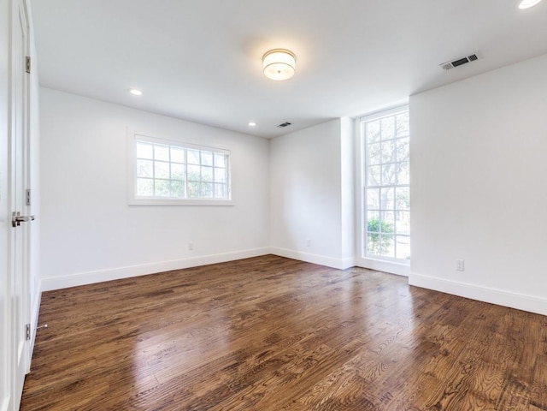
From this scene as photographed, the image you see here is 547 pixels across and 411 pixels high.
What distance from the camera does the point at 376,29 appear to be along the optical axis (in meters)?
2.12

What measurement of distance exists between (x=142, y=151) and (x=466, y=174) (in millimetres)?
4413

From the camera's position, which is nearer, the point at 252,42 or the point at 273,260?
the point at 252,42

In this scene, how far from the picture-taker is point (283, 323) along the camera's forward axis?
2.31 metres

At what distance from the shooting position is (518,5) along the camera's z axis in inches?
73.2

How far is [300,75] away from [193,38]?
119cm

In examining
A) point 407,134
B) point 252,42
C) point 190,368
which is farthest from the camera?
point 407,134

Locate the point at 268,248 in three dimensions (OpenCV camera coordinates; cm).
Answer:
(-10, 93, 553)

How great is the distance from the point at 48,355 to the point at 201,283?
1.77 metres

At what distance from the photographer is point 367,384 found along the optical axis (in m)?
1.53

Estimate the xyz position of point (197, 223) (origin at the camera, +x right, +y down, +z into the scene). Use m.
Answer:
(-1.33, 0.31, 4.49)

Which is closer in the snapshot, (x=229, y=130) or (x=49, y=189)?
(x=49, y=189)

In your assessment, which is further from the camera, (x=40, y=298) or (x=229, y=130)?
(x=229, y=130)

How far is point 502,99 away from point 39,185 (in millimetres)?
5282

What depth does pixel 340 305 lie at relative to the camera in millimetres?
2725

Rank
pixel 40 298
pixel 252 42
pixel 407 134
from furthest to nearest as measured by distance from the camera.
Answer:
1. pixel 407 134
2. pixel 40 298
3. pixel 252 42

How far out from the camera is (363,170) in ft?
14.0

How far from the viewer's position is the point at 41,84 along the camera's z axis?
10.1ft

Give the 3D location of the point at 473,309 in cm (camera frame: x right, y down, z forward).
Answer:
(204, 106, 261)

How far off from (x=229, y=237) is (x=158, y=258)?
1.32m

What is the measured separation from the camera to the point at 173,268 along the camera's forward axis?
13.6 feet

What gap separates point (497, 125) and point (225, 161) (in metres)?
3.99

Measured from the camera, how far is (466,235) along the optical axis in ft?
9.71
